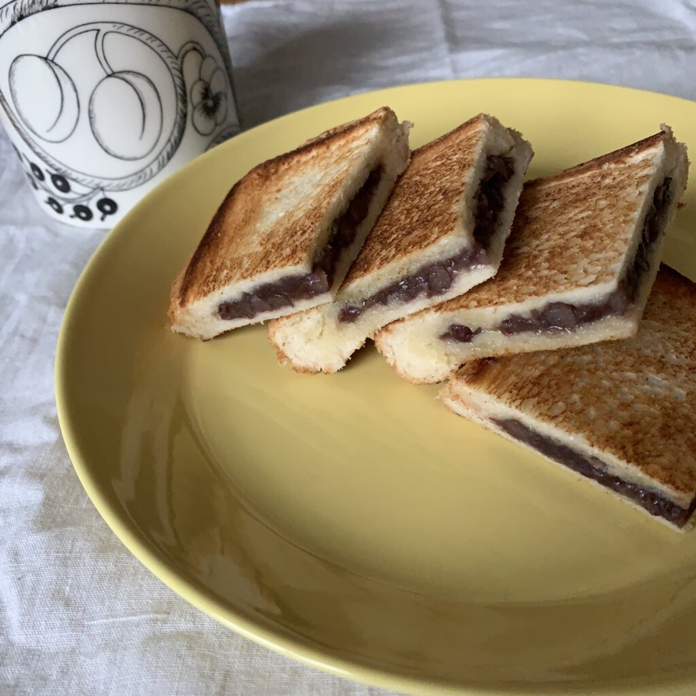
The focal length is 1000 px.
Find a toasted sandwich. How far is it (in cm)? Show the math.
Position in the image: (559, 266)
Endpoints: (411, 380), (687, 166)
Size in the image = √((687 - 411)² + (380 - 166)²) = 349 px
True size ≈ 9.6 cm
Depth = focal length × true size / size in the image = 1000 × 9.6 / 349 = 27.5 cm
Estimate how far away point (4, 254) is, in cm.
36.2
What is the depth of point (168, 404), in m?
0.286
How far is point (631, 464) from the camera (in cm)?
24.8
